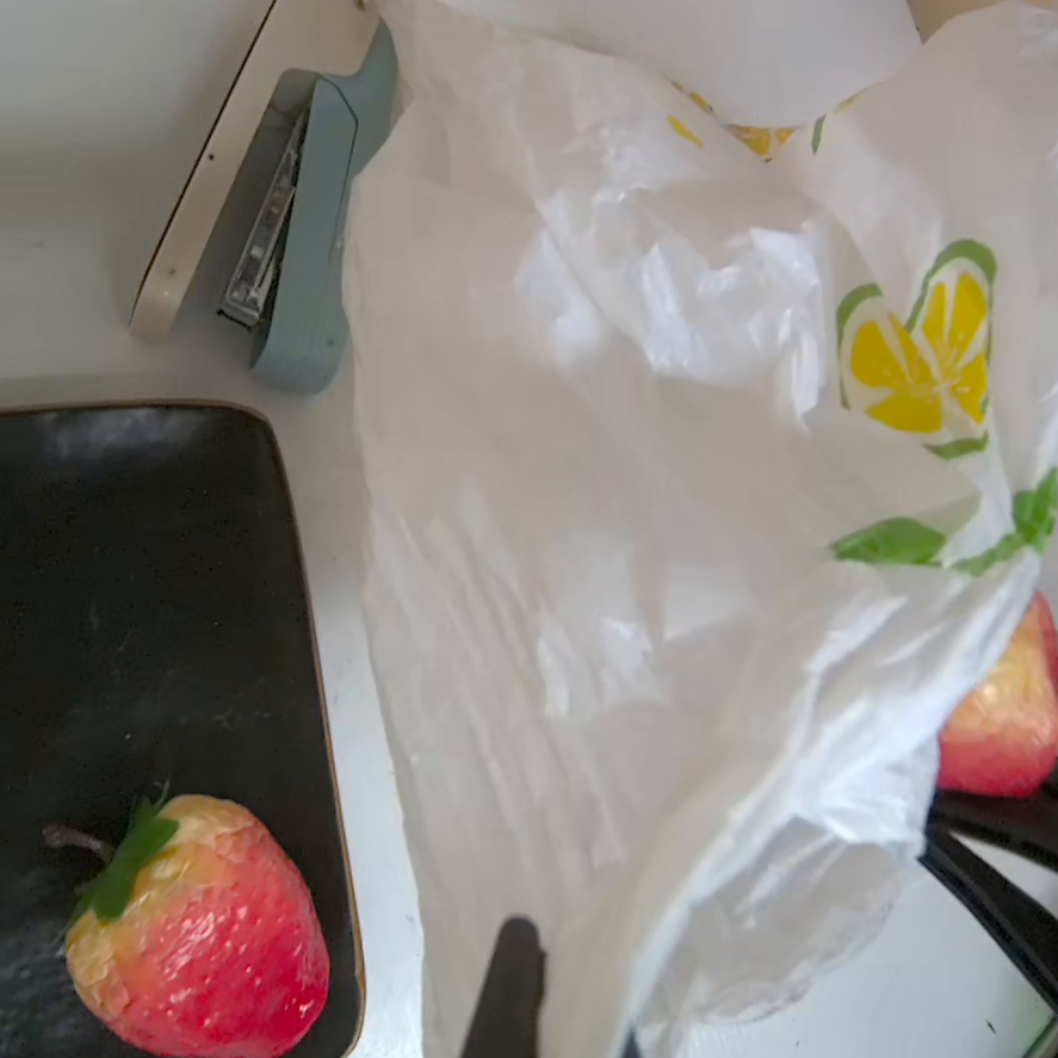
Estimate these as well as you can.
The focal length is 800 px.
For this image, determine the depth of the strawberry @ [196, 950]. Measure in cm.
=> 20.3 centimeters.
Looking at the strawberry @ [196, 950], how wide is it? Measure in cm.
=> Approximately 7.1 centimeters.
